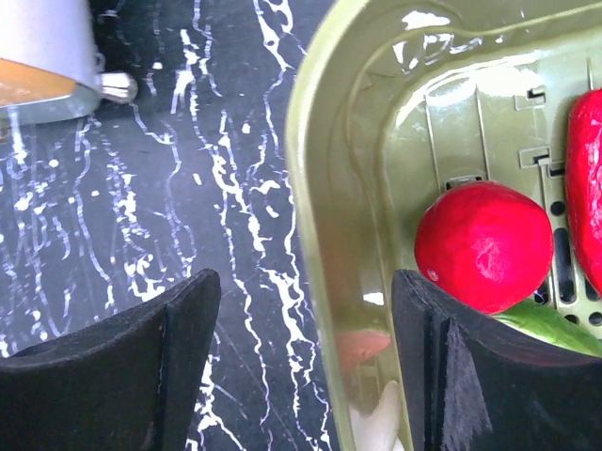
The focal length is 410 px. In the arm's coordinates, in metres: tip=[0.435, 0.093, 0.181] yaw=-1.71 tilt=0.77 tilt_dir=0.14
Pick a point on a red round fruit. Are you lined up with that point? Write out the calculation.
Red round fruit: pixel (485, 234)
Going straight down, the gripper lands at: (304, 276)
Offset right in the image ~ 0.073 m
Offset up in the image ~ 0.006 m
Image right, in the arm's axes = (cos(yaw), sin(yaw)) = (cos(-1.71), sin(-1.71)) = (-0.139, -0.990)
Image up, in the arm's axes = (-sin(yaw), cos(yaw)) = (0.990, -0.139)
Move = offset right * image right + offset up * image up = 0.073 * (-0.139, -0.990) + 0.006 * (0.990, -0.139) = (-0.004, -0.073) m
Goal = tip + move = (0.435, 0.093) + (-0.004, -0.073) = (0.431, 0.020) m
Distance to move = sqrt((-0.004)**2 + (-0.073)**2) = 0.073 m
Lined up (within 0.02 m)? 0.073 >= 0.02, so no
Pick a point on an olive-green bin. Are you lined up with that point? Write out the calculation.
Olive-green bin: pixel (441, 82)
Going straight down, the gripper lands at: (304, 276)
Offset right in the image ~ 0.050 m
Offset up in the image ~ 0.094 m
Image right, in the arm's axes = (cos(yaw), sin(yaw)) = (cos(-1.71), sin(-1.71)) = (-0.139, -0.990)
Image up, in the arm's axes = (-sin(yaw), cos(yaw)) = (0.990, -0.139)
Move = offset right * image right + offset up * image up = 0.050 * (-0.139, -0.990) + 0.094 * (0.990, -0.139) = (0.086, -0.063) m
Goal = tip + move = (0.435, 0.093) + (0.086, -0.063) = (0.521, 0.030) m
Distance to move = sqrt(0.086**2 + (-0.063)**2) = 0.107 m
Lined up (within 0.02 m)? 0.107 >= 0.02, so no
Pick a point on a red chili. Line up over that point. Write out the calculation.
Red chili: pixel (596, 129)
Going straight down, the gripper lands at: (304, 276)
Offset right in the image ~ 0.135 m
Offset up in the image ~ 0.061 m
Image right, in the arm's axes = (cos(yaw), sin(yaw)) = (cos(-1.71), sin(-1.71)) = (-0.139, -0.990)
Image up, in the arm's axes = (-sin(yaw), cos(yaw)) = (0.990, -0.139)
Move = offset right * image right + offset up * image up = 0.135 * (-0.139, -0.990) + 0.061 * (0.990, -0.139) = (0.042, -0.142) m
Goal = tip + move = (0.435, 0.093) + (0.042, -0.142) = (0.477, -0.049) m
Distance to move = sqrt(0.042**2 + (-0.142)**2) = 0.148 m
Lined up to begin with (within 0.02 m)? 0.148 >= 0.02, so no
